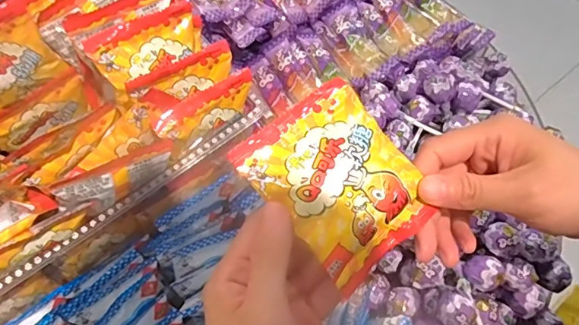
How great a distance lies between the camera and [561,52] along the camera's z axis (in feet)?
6.618

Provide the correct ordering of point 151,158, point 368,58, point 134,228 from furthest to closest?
point 368,58 → point 134,228 → point 151,158

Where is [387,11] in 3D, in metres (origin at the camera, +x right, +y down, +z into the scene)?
(0.107, -0.165, 0.511)

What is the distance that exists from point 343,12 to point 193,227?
0.280 m

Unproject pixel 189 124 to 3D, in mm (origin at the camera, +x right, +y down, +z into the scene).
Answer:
(-66, -26, 311)

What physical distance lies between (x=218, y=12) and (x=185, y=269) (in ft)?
0.811

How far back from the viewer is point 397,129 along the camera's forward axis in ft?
1.336

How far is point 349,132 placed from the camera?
237 mm

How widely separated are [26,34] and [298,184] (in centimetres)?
22.3

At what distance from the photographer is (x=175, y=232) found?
0.385 metres

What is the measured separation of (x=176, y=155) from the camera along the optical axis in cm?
32.9

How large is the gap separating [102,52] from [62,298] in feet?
0.628

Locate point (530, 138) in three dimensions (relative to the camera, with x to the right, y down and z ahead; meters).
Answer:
(0.123, -0.012, 0.239)

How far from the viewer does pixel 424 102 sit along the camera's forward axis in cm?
41.4

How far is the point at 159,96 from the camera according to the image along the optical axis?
0.298m

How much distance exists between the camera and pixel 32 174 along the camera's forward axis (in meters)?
0.285

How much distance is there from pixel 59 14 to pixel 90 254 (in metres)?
0.181

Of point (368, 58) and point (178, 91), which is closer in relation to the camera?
point (178, 91)

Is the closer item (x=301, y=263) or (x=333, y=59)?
(x=301, y=263)

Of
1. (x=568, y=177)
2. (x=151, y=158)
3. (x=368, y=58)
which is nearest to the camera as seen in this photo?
(x=568, y=177)

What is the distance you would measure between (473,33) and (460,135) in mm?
322

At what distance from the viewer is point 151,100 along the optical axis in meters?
0.296

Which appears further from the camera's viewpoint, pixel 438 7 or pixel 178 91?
pixel 438 7
